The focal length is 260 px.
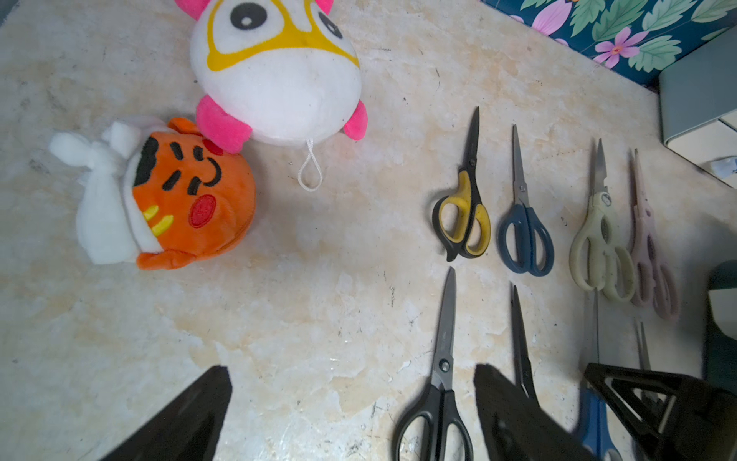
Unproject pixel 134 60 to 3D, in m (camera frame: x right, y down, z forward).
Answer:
(-0.186, -0.136, 0.215)

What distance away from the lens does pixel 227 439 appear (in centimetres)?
17.7

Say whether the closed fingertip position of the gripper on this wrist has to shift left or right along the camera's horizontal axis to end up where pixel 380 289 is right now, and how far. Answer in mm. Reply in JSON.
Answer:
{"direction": "right", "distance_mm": 21}

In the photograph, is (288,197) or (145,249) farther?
(288,197)

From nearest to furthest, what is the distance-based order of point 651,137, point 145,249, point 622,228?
1. point 145,249
2. point 622,228
3. point 651,137

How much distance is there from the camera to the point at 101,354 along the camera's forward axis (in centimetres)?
17.0

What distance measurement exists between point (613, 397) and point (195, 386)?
1.052 feet

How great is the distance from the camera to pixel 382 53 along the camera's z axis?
286 mm

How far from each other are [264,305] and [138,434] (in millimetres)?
139

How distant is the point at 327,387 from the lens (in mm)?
201

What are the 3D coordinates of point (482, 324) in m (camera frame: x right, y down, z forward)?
(0.120, 0.083, 0.246)

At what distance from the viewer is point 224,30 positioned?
154mm

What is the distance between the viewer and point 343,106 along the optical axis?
0.624ft

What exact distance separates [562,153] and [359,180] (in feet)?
0.90

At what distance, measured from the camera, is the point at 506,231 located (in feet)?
0.87

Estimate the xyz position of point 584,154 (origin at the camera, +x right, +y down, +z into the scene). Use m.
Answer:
(0.297, -0.096, 0.336)

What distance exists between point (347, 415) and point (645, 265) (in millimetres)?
386

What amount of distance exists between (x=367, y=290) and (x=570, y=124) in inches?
13.80

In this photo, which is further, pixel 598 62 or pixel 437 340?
pixel 598 62

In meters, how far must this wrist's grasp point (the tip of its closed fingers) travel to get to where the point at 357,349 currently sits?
0.12

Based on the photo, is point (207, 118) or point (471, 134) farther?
point (471, 134)

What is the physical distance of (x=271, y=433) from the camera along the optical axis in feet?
0.61

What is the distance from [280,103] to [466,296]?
222mm

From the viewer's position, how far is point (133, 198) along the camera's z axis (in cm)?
14.2

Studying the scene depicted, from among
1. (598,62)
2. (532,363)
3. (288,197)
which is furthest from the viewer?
(598,62)

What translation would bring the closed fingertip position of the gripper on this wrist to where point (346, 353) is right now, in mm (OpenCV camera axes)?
(-9, 41, 114)

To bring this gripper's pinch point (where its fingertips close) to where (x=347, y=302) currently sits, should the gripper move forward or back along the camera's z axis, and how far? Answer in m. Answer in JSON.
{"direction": "forward", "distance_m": 0.123}
